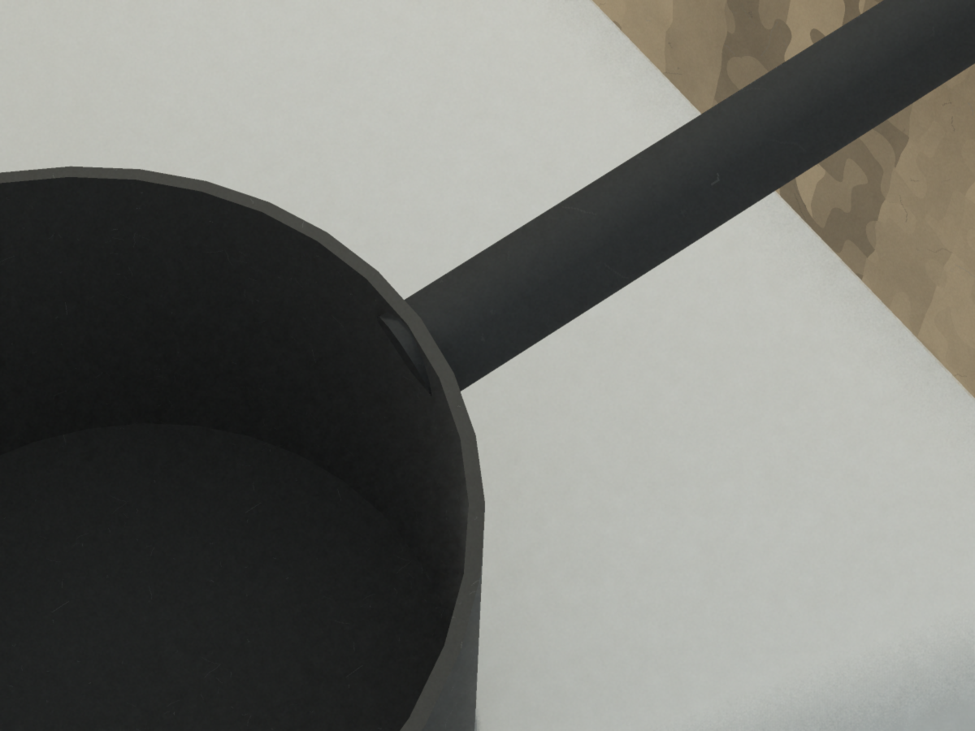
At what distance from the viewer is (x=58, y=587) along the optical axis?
0.392 m

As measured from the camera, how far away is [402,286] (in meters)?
0.450

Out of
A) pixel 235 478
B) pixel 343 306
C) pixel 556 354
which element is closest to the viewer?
pixel 343 306

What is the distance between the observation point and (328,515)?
1.324 feet

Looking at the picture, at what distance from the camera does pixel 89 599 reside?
39.1 cm

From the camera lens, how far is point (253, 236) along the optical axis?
1.143ft

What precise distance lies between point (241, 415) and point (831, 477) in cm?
14.9

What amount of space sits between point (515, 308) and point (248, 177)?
0.557ft

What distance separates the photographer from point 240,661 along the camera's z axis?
15.01 inches

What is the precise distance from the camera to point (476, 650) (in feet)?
1.034

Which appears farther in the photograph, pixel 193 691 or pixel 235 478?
pixel 235 478

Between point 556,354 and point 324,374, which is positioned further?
point 556,354

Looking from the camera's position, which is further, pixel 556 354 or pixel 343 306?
pixel 556 354

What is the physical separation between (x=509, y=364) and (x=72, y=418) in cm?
11.3

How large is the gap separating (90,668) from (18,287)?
89 millimetres

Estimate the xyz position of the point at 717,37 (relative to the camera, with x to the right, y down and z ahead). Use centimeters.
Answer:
(8.9, -12.8, 64.1)

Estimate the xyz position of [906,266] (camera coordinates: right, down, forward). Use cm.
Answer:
(15.2, -3.6, 59.8)

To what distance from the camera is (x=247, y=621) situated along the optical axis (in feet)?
1.270

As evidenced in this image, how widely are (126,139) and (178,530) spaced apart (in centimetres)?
13.7

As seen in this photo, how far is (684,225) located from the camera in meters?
0.334

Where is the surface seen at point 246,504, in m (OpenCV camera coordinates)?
(-0.059, 0.034, 0.405)

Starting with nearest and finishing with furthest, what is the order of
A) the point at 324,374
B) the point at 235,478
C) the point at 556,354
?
the point at 324,374 < the point at 235,478 < the point at 556,354

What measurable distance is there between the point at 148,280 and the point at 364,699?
107 millimetres
